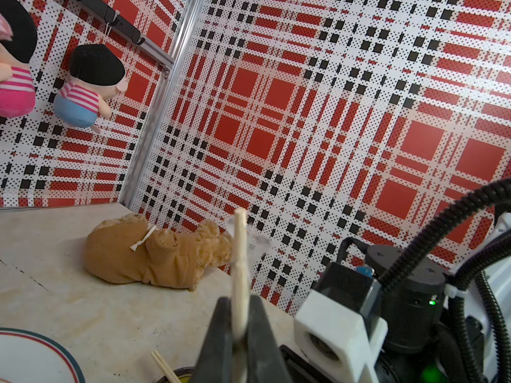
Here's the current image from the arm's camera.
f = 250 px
how far ahead of the gripper tips is the tan stick at (157, 354) along its axis -> Approx. 4.9 inches.
Do I correct left or right to get aligned with the tan stick at (157, 354)? -> Left.
What's the image-vertical offset of the tan stick at (157, 354) from the gripper's line in the wrist camera? -> Down: 10.2 inches.
